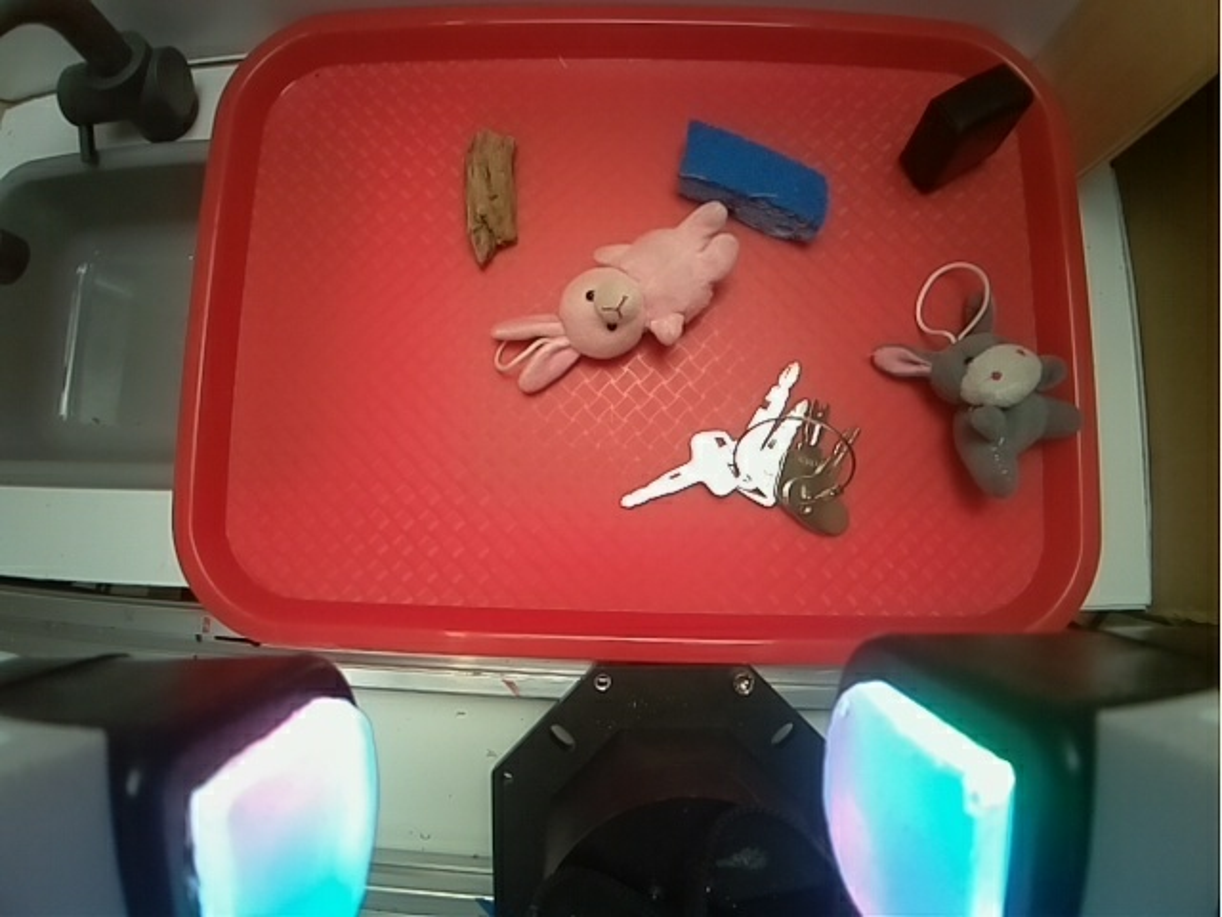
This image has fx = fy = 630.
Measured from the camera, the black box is 9.7 inches away.
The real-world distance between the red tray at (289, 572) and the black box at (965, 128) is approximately 13.7 inches.
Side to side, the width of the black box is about 2.4 inches.
